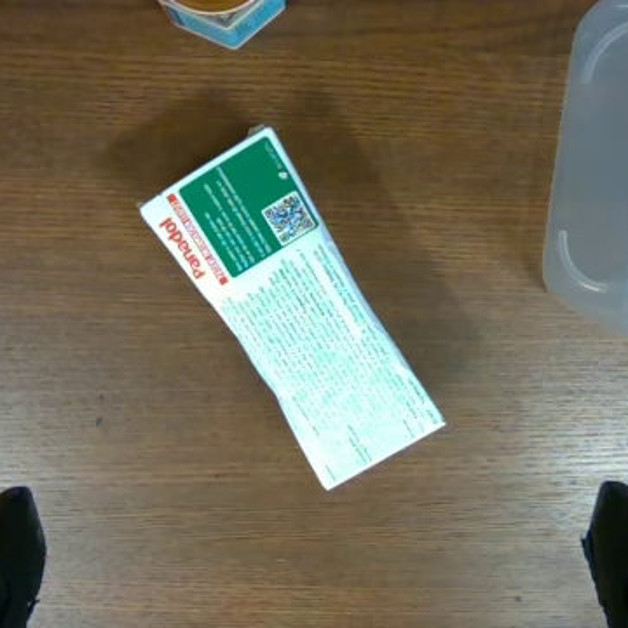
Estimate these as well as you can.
What's the minimum gripper opening that fits around the green label?
3.4 centimetres.
